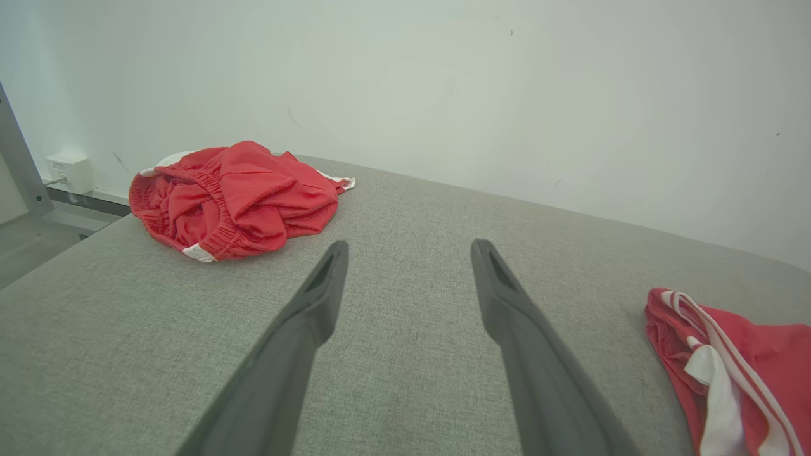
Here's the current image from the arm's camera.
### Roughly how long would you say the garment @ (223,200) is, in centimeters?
22.7 cm.

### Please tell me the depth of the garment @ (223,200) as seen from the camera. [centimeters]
I'd say 27.7 cm.

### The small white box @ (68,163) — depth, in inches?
I'd estimate 26.9 in.

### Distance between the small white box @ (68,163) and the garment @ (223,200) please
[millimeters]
Roughly 772 mm in a straight line.

